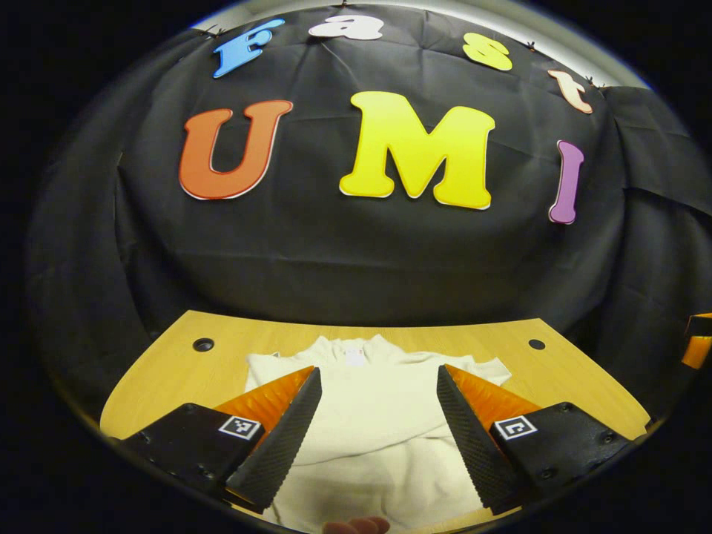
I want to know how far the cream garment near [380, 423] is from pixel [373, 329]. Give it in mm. 289
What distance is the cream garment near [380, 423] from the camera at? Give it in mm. 263
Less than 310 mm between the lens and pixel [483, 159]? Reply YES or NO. NO
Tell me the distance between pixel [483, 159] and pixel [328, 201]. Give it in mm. 381
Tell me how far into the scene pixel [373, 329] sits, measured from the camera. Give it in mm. 540
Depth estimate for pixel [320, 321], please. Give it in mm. 560
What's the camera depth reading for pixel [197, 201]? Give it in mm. 468
